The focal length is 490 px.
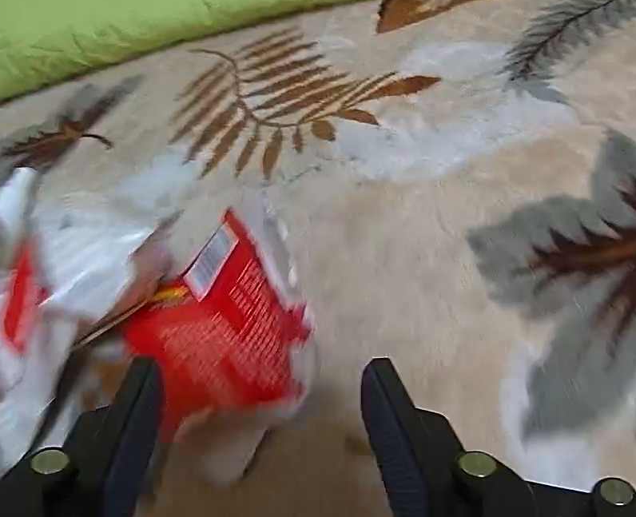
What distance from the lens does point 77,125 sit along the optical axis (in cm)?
31.7

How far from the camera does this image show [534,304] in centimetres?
16.6

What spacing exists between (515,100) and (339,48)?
121 millimetres

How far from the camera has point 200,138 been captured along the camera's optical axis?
0.269 meters

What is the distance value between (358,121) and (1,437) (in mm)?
226

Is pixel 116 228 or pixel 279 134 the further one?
pixel 279 134

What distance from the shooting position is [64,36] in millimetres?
337

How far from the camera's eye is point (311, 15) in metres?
0.329

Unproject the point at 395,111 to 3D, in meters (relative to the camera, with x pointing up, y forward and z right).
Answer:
(0.075, 0.243, 0.041)

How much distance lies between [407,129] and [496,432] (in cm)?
14.9

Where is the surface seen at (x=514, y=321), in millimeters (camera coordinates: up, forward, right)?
(-23, 164, 70)

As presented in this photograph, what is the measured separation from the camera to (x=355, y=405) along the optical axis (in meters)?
0.159

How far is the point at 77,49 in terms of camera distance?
34.2cm

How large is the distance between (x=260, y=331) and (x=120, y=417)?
0.233ft

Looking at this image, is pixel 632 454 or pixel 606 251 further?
pixel 606 251

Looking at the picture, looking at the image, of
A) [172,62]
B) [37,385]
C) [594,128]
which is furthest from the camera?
[172,62]

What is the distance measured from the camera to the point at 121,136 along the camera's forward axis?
0.290 metres

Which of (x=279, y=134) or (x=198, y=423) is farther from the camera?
(x=279, y=134)

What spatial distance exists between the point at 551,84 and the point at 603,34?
0.075 metres

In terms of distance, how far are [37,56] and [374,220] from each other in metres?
0.335

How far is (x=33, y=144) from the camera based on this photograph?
1.051 feet

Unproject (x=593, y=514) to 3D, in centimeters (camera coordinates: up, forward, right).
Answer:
(-4.5, 6.8, 5.0)

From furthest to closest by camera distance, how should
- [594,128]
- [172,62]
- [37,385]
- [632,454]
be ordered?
[172,62] > [594,128] > [37,385] > [632,454]
